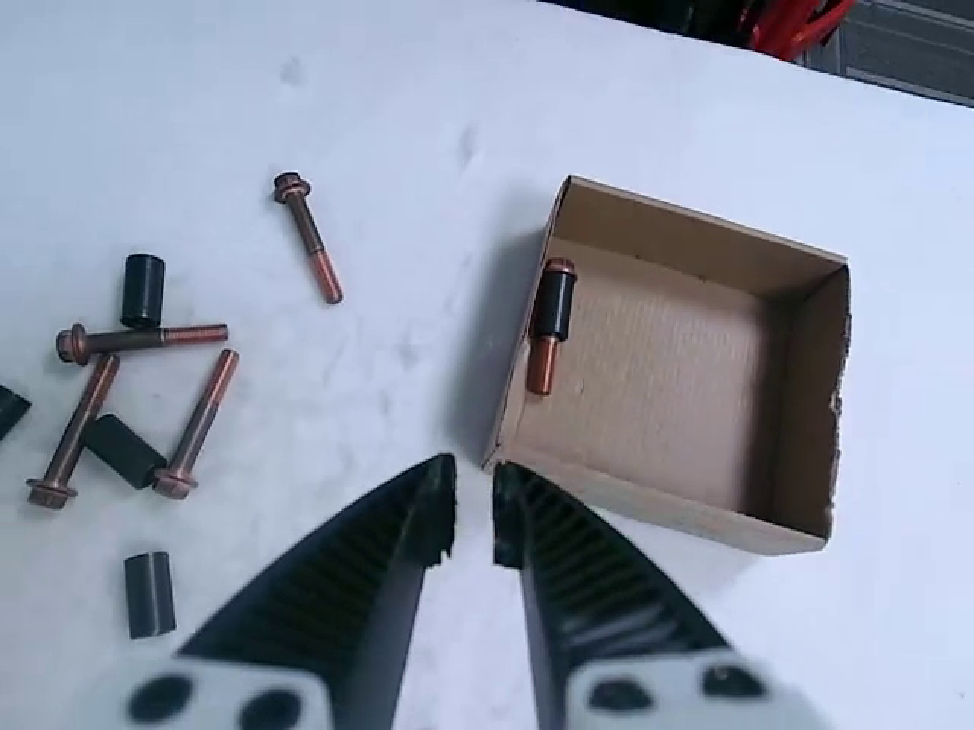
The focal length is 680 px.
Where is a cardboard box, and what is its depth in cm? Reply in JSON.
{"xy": [655, 493], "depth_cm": 29.4}
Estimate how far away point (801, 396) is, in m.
0.351
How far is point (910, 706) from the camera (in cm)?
33.0
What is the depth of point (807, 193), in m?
0.418
